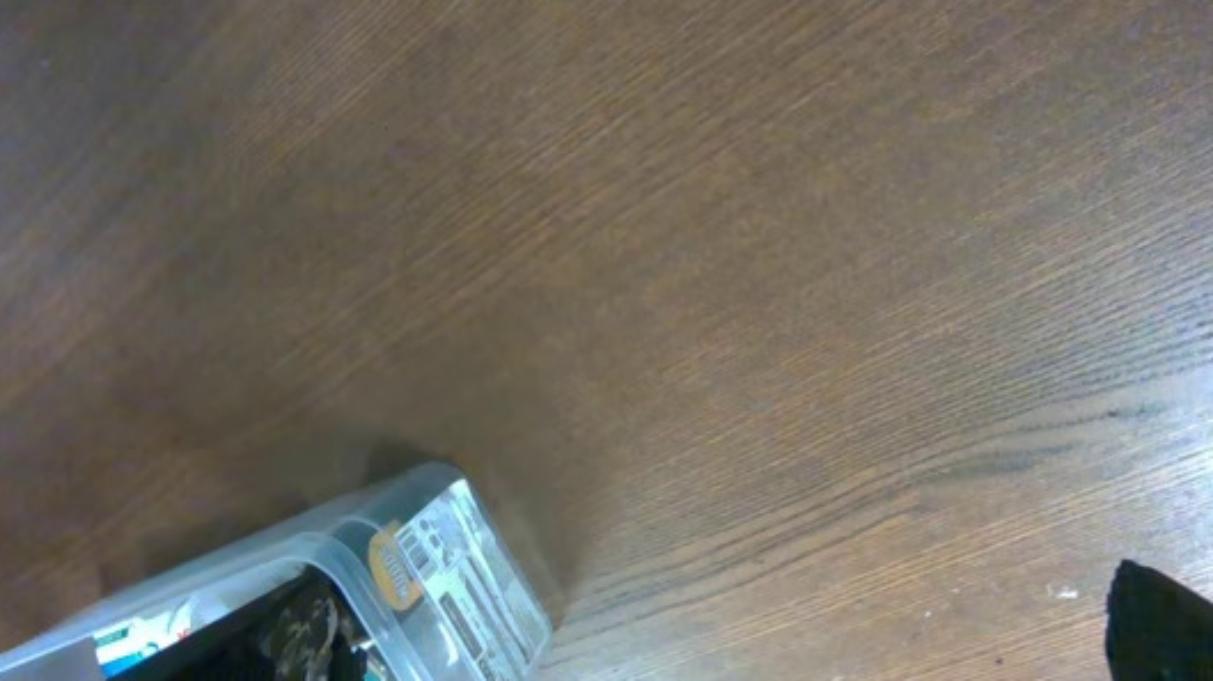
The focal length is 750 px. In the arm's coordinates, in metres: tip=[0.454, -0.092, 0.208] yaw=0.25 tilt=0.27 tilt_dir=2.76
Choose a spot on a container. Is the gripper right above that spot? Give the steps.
Container: at (402, 539)
Going straight down, the gripper lands at: (815, 295)
Offset right in the picture: about -0.152 m
Offset up in the picture: about -0.092 m
Picture right, in the arm's axes = (cos(yaw), sin(yaw)) = (cos(0.25), sin(0.25)) = (0.969, 0.247)
Picture up, in the arm's axes = (-sin(yaw), cos(yaw)) = (-0.247, 0.969)
Move = offset right * picture right + offset up * picture up = -0.152 * (0.969, 0.247) + (-0.092) * (-0.247, 0.969) = (-0.125, -0.127) m
Goal = tip + move = (0.454, -0.092) + (-0.125, -0.127) = (0.329, -0.219) m
Length of the move = sqrt((-0.125)^2 + (-0.127)^2) = 0.178 m
Lined up (within 0.02 m)? 0.178 >= 0.02, so no
